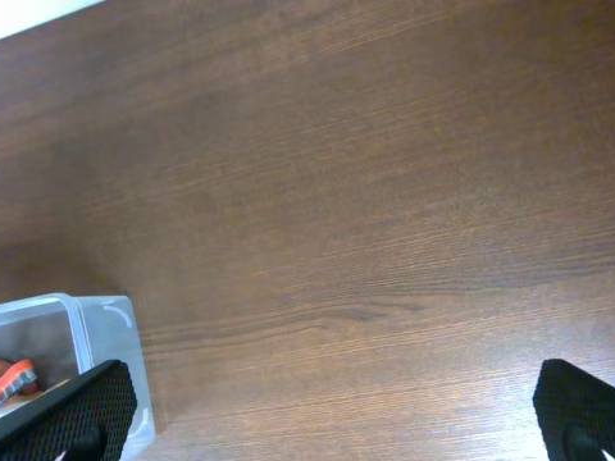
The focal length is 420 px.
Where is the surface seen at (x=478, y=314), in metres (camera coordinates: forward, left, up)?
(0.390, -0.164, -0.080)

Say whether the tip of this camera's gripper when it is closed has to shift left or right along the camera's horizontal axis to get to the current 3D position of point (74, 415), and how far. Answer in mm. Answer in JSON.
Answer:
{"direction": "left", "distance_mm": 47}

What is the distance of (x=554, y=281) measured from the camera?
14.81 inches

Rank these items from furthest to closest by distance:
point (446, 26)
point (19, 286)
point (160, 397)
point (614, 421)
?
point (19, 286)
point (160, 397)
point (446, 26)
point (614, 421)

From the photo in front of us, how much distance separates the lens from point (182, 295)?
0.458 metres

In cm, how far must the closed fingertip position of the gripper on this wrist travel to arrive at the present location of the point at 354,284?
32.6

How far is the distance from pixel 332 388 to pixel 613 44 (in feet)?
1.407

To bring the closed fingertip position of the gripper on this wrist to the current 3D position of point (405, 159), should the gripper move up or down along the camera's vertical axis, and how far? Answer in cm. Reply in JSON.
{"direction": "up", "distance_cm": 10.6}

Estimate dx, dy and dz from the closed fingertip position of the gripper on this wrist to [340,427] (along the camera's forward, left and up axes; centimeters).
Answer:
(31.9, -2.8, -16.2)

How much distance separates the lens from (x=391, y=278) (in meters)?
0.410

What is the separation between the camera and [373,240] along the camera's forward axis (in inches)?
16.36

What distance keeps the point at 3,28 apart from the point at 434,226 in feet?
1.838

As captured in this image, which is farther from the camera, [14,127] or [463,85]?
[14,127]

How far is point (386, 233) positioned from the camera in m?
0.413

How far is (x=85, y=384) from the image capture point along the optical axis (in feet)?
0.270

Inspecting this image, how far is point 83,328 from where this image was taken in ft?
1.237

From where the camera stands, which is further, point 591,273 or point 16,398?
point 16,398

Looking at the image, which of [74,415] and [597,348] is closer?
[74,415]

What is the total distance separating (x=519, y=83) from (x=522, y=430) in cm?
33.0

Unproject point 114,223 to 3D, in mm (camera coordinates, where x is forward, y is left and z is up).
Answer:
(482, 218, 8)

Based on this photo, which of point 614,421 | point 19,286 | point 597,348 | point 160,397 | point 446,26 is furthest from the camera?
point 19,286

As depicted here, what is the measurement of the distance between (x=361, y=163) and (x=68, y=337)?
38.6 cm

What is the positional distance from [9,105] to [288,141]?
0.362 m

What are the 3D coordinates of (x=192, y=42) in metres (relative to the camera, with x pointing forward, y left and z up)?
(0.473, 0.129, 0.212)

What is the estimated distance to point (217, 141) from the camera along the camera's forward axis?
460mm

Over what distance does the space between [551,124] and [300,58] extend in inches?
10.29

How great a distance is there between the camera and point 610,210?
1.208ft
